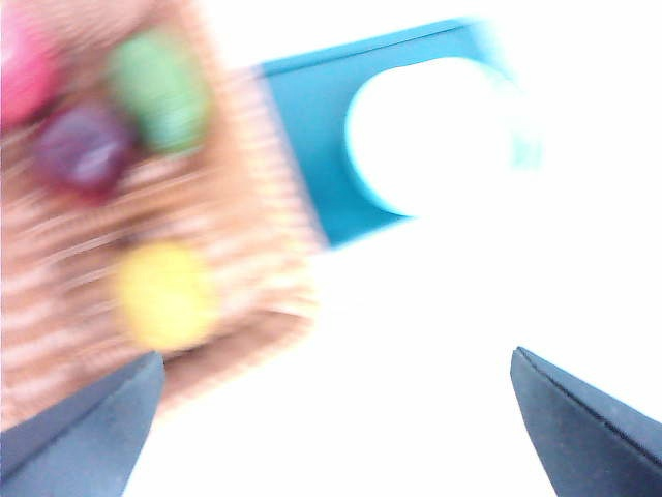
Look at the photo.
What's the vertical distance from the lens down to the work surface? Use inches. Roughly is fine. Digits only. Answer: 14
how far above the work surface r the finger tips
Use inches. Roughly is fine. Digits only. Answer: 9
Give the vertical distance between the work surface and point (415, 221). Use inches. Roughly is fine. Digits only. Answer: 0
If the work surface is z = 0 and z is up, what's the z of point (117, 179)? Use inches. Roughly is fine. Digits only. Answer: 2
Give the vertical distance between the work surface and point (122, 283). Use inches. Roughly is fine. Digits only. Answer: 2
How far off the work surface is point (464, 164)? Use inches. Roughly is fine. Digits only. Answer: 1
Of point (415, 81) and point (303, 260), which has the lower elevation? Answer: point (415, 81)
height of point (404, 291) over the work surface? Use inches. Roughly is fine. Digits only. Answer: 0
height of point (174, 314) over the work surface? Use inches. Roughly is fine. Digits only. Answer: 2
